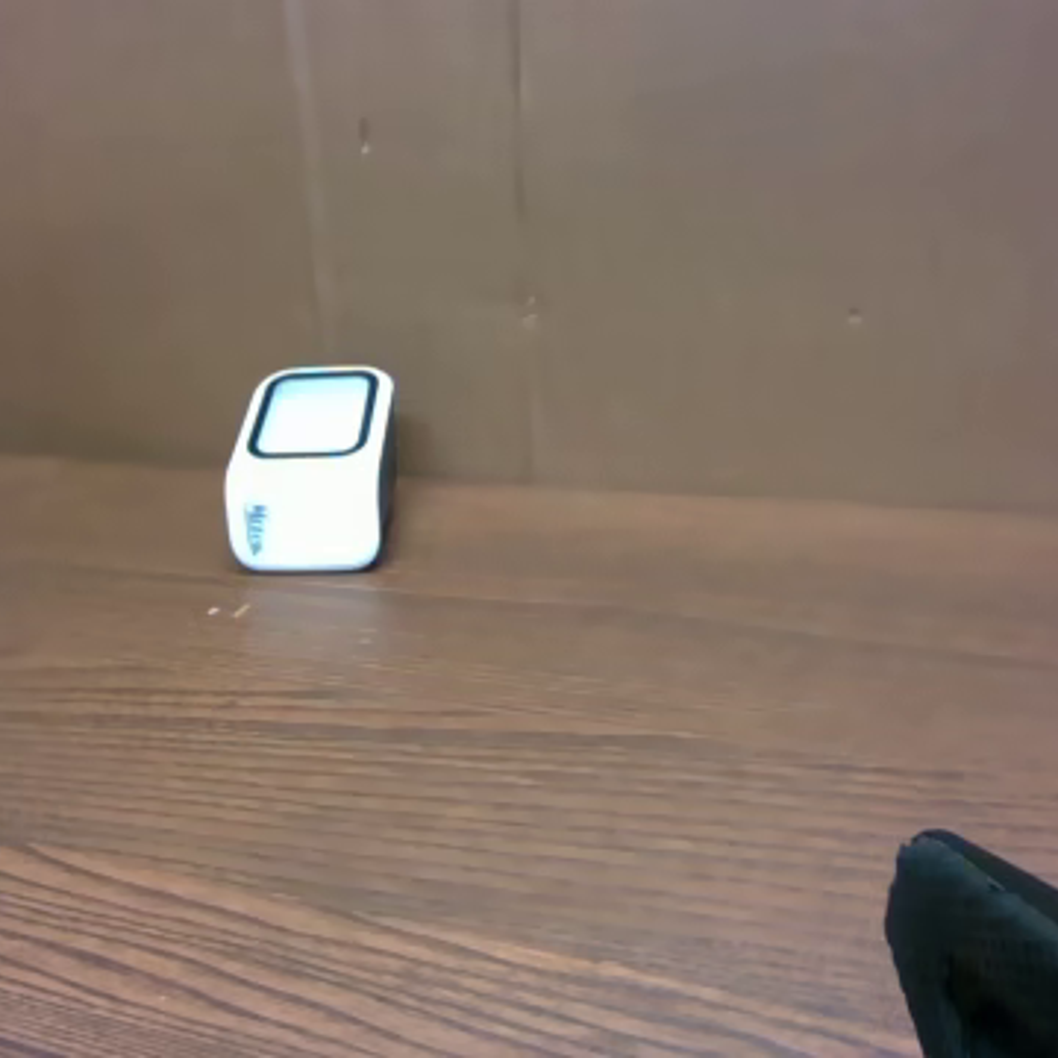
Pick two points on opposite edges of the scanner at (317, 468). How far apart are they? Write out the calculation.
Real size ≈ 9.5 cm
Endpoints: (227, 468), (392, 468)
Size in the image = 392 − 227 = 165 px
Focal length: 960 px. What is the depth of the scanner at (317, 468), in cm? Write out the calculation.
Depth = focal length × real size / size in the image = 960 × 9.5 / 165 = 55.3 cm
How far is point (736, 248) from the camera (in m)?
0.551
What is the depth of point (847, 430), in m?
0.573
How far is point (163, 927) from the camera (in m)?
0.328
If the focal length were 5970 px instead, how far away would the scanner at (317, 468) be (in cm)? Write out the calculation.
Depth = focal length × real size / size in the image = 5970 × 9.5 / 165 = 343.7 cm
